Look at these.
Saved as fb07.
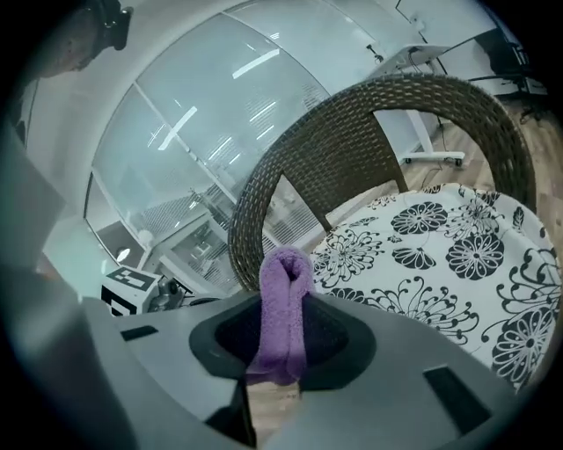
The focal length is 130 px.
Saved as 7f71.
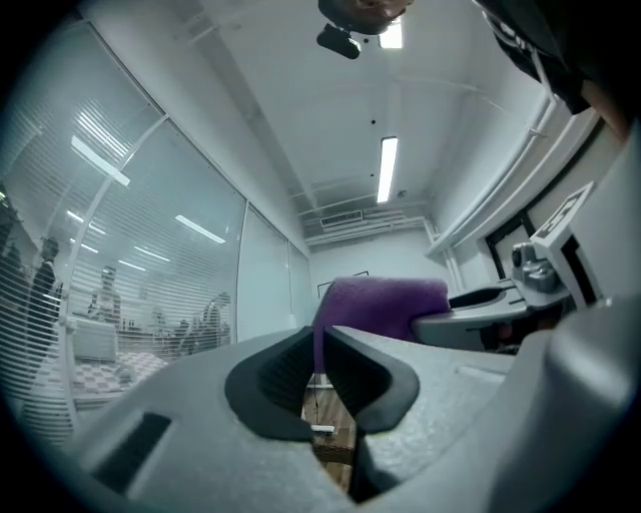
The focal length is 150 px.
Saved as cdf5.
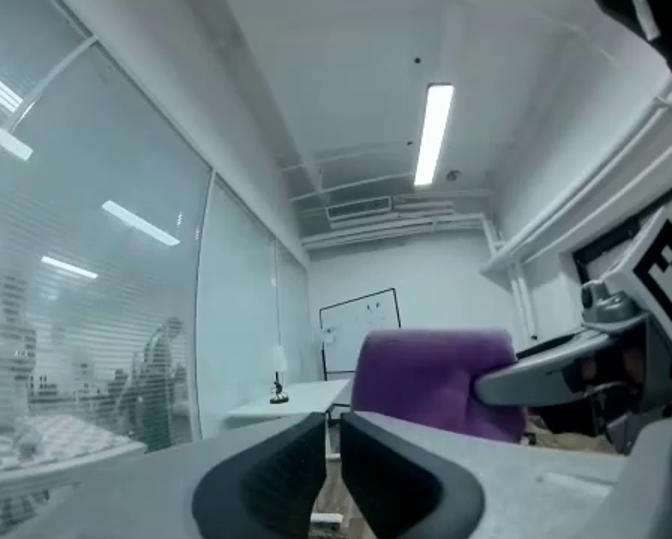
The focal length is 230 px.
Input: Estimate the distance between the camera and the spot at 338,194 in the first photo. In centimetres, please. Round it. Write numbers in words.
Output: thirty-four centimetres
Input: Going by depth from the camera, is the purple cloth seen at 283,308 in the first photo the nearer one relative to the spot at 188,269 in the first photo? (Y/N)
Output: Y
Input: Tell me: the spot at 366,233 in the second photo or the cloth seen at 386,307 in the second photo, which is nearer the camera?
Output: the cloth seen at 386,307 in the second photo
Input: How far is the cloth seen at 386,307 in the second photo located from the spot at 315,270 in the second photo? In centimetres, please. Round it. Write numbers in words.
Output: three hundred thirty-eight centimetres
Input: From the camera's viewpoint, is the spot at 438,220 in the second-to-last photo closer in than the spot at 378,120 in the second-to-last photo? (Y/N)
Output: N
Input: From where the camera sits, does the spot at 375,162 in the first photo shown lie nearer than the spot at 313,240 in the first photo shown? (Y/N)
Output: Y
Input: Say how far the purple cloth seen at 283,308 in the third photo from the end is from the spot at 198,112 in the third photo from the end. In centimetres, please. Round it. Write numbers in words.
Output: one hundred thirty centimetres
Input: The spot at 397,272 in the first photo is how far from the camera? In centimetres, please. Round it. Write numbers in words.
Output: fifteen centimetres
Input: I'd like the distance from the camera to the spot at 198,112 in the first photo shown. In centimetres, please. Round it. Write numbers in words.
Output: seventy-three centimetres
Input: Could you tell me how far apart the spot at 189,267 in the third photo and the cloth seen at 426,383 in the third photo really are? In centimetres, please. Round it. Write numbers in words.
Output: one hundred thirty-five centimetres
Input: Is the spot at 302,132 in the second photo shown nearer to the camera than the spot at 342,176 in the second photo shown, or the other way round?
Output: the spot at 302,132 in the second photo shown
